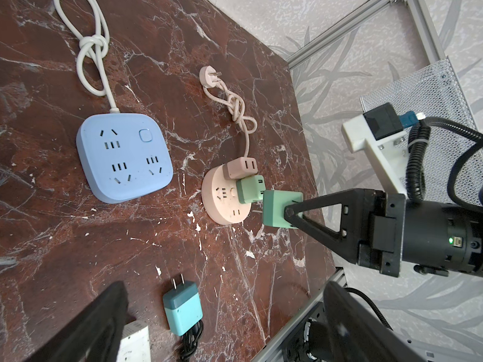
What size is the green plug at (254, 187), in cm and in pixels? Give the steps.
Real size ≈ 4.9 cm
Opposite edges: (237, 191), (265, 186)
Size in pixels = sqrt((265 - 237)^2 + (191 - 186)^2) = 28 px
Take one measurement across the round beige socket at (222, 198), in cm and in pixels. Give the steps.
Real size ≈ 9.7 cm
Opposite edges: (206, 173), (238, 222)
Size in pixels = sqrt((238 - 206)^2 + (222 - 173)^2) = 59 px
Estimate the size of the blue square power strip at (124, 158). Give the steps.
Real size ≈ 9.8 cm
Opposite edges: (111, 113), (136, 197)
Size in pixels = sqrt((136 - 111)^2 + (197 - 113)^2) = 88 px
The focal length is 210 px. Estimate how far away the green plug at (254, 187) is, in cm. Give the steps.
Depth = focal length * real size / size in pixels = 210 * 4.9 / 28 = 36.8 cm
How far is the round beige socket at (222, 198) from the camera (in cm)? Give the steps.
Depth = focal length * real size / size in pixels = 210 * 9.7 / 59 = 34.5 cm
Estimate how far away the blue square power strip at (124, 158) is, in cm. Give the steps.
Depth = focal length * real size / size in pixels = 210 * 9.8 / 88 = 23.4 cm
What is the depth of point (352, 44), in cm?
68.4
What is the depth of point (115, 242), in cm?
24.9
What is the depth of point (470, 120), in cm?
44.8
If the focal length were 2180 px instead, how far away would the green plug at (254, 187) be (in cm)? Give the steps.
Depth = focal length * real size / size in pixels = 2180 * 4.9 / 28 = 381.5 cm
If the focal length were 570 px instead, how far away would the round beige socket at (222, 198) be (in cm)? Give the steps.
Depth = focal length * real size / size in pixels = 570 * 9.7 / 59 = 93.7 cm
